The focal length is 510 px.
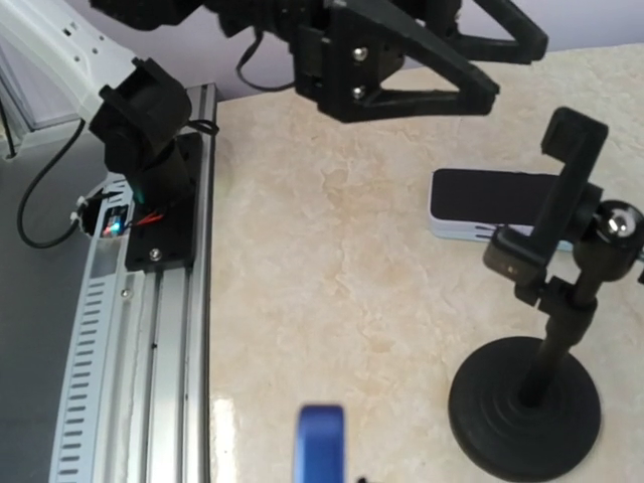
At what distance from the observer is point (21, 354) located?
1.448 ft

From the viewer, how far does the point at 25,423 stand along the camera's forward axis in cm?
39.5

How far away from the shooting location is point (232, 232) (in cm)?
50.6

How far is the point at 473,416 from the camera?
0.344m

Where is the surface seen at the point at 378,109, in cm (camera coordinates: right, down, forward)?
(3.0, -6.4, 24.2)

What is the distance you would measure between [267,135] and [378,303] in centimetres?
26.9

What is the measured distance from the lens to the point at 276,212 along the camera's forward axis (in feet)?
1.692

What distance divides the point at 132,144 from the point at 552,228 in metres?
0.361

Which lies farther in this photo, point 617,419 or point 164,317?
point 164,317

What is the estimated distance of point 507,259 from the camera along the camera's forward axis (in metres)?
0.196

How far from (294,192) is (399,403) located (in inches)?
9.80

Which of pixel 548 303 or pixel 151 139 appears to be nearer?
pixel 548 303

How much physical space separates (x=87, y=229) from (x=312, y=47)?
0.400 m

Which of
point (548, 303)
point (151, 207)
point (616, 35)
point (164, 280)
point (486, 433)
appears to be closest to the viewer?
point (548, 303)

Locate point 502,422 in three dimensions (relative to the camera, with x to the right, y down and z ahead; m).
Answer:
(0.129, 0.125, 0.334)

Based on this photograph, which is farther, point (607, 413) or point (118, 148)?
point (118, 148)

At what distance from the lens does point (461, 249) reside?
0.456 metres

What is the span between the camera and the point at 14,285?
499 millimetres

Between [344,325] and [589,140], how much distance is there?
27.1 centimetres

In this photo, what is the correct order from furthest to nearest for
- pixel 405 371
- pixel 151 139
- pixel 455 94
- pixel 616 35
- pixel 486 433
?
1. pixel 616 35
2. pixel 151 139
3. pixel 405 371
4. pixel 486 433
5. pixel 455 94

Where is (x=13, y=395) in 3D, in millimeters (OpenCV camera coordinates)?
(-274, 139, 413)

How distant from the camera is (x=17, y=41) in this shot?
0.392 metres

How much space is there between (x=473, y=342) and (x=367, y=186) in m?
0.200
